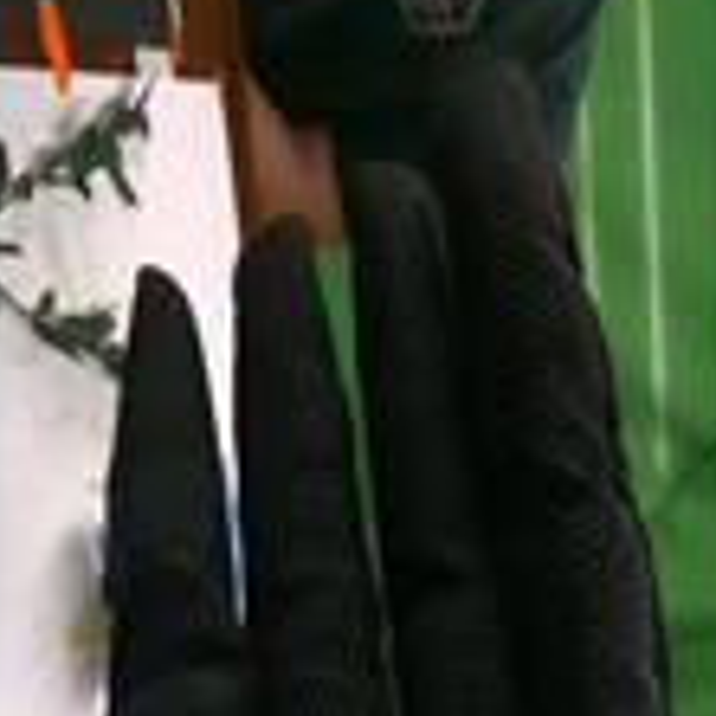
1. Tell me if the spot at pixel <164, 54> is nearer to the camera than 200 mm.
nope
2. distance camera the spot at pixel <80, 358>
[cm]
Roughly 26.5 cm.
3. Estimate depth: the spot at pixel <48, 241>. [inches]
9.9 in, roughly.
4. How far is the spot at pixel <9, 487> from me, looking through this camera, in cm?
The camera is 21.9 cm from the spot at pixel <9, 487>.
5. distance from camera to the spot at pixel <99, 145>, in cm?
I'd estimate 29.2 cm.
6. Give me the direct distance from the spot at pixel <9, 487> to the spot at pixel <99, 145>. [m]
Just about 0.100 m.
